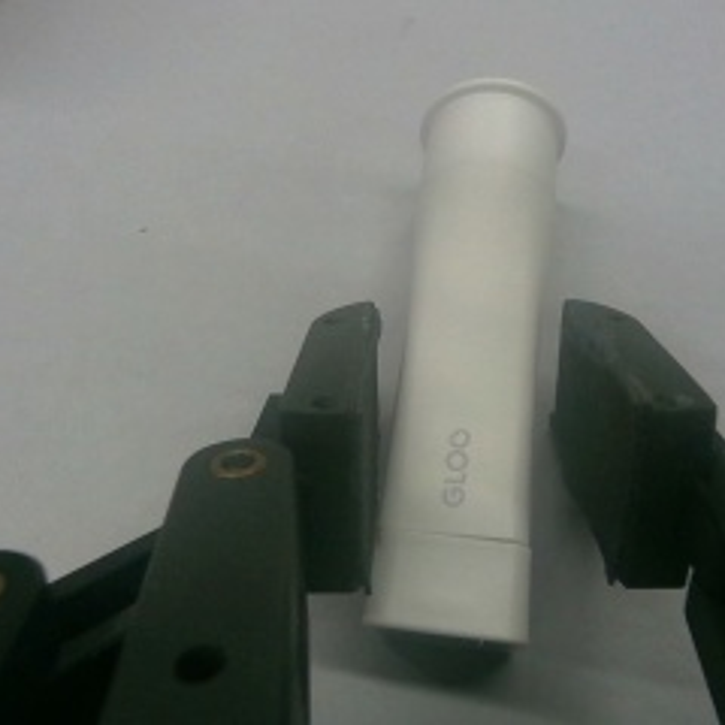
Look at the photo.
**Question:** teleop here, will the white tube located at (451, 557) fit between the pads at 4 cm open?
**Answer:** Yes

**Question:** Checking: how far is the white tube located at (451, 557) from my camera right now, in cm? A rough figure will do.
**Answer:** From the viewpoint of this photo, the white tube located at (451, 557) is 8 cm away.

